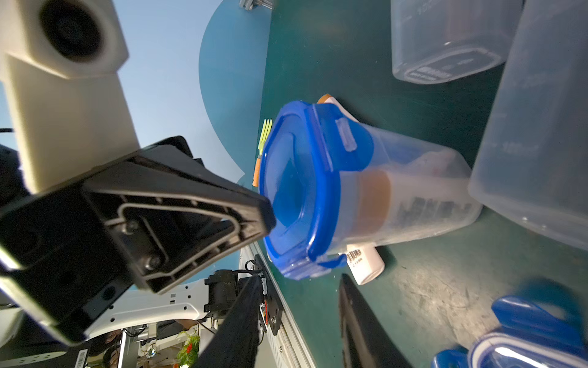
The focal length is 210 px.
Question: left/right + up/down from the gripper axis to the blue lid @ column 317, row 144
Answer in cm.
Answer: right by 1.0 centimeters, up by 5.6 centimeters

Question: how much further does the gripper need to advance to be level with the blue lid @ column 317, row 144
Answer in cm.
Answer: 2.7 centimeters

